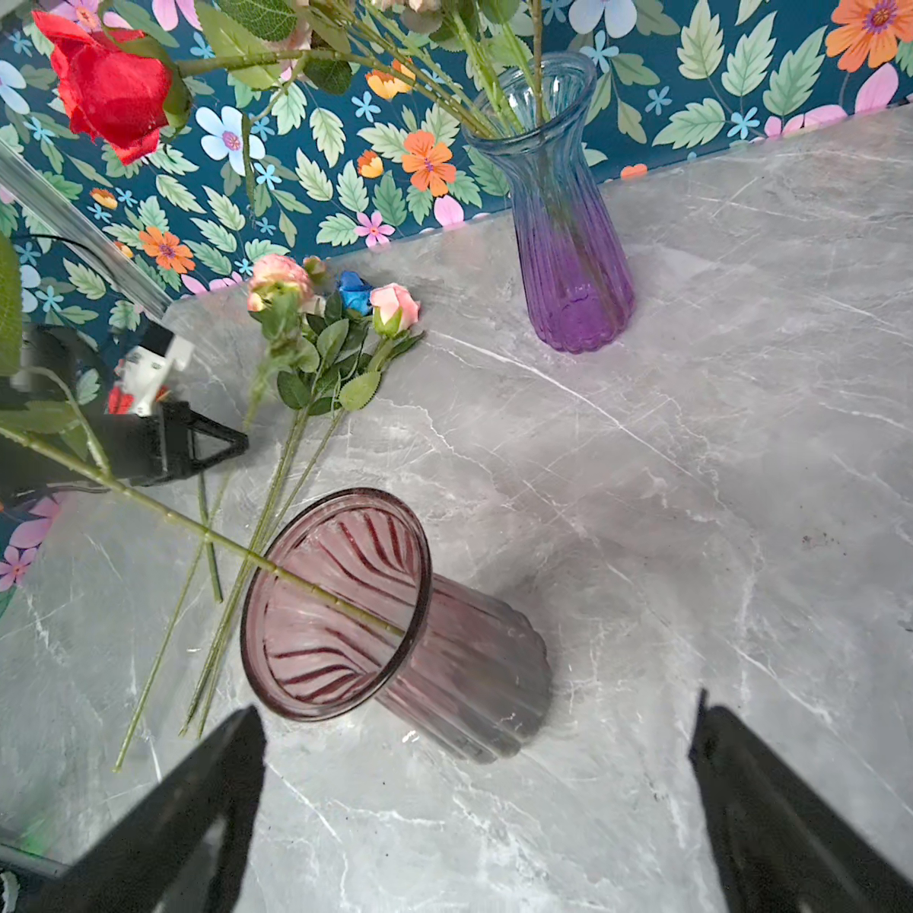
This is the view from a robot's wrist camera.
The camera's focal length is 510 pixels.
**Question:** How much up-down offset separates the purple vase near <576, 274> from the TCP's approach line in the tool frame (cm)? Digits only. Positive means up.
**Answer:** 0.7

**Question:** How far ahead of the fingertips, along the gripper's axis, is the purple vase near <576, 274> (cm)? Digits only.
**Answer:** 40.0

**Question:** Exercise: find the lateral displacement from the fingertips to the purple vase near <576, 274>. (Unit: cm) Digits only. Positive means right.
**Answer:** 9.3

